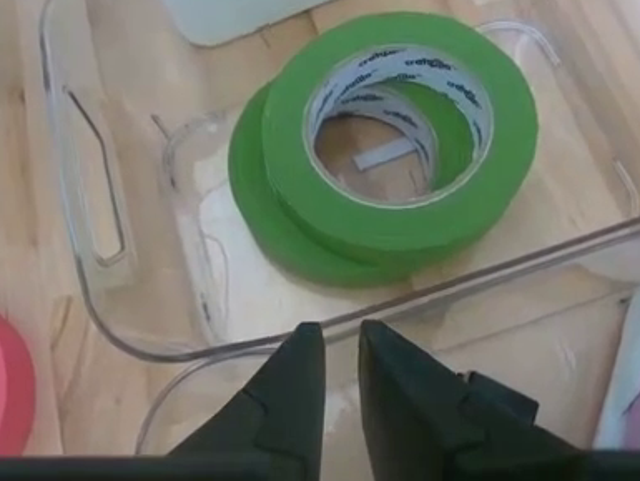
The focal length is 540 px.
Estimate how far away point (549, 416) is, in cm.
24.1
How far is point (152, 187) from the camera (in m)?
0.303
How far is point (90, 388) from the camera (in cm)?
26.9
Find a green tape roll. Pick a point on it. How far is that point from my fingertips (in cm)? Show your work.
Where the fingertips would meet: at (343, 344), depth ≈ 10.9 cm
Green tape roll: at (419, 49), depth ≈ 24.8 cm
Ahead = object depth - fingertip depth = 24.8 - 10.9 = 13.9 cm
Right of the fingertips ≈ 4.9 cm
Down from the fingertips ≈ -11.2 cm
Total distance = √(ahead² + right² + down²) = √(13.9² + 4.9² + (-11.2)²) = 18.5 cm
